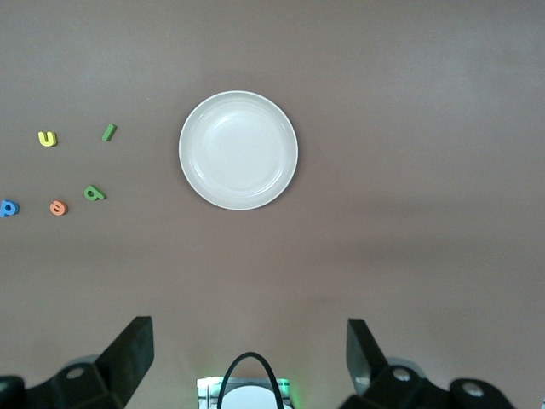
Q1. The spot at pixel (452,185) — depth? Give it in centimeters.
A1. 59.7

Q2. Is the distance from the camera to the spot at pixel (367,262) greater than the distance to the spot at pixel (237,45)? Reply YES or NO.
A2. YES

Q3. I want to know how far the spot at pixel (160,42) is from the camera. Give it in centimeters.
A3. 52.8

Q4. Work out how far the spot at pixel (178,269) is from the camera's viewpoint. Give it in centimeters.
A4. 63.2

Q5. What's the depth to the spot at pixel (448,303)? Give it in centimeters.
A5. 65.8

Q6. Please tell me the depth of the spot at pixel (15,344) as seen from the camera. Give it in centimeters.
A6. 66.6

